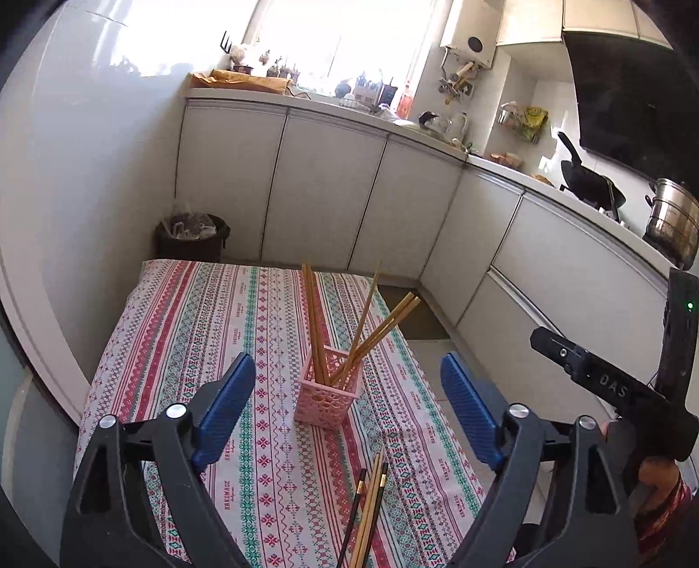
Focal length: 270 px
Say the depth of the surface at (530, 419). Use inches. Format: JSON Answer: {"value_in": 2.6}
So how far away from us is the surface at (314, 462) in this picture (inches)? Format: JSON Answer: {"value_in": 11.8}
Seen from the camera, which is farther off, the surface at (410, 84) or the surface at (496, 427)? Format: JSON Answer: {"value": "surface at (410, 84)"}
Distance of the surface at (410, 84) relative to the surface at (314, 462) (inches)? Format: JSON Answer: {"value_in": 71.5}
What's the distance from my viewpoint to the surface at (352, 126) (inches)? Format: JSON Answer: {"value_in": 34.7}
